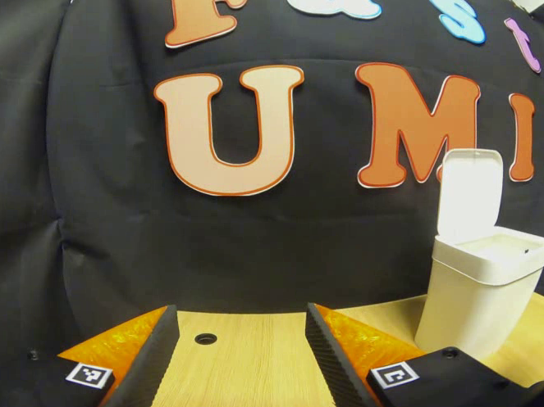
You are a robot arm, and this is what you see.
1. Next, the distance between pixel (310, 365) and the light wooden table at (244, 386).
about 0.142 metres
2. How do pixel (44, 175) and pixel (282, 296) compare, which is closer to the camera?
pixel (44, 175)
3. Please compare the light wooden table at (244, 386) and pixel (169, 150) and say which is nearer to the camera.
the light wooden table at (244, 386)
4. How far back from the lens is pixel (310, 365)?
about 0.436 metres
5. From where this photo was taken, how far away is pixel (64, 139)?
about 0.405 metres
6. Give me the depth of pixel (47, 152).
about 0.379 metres
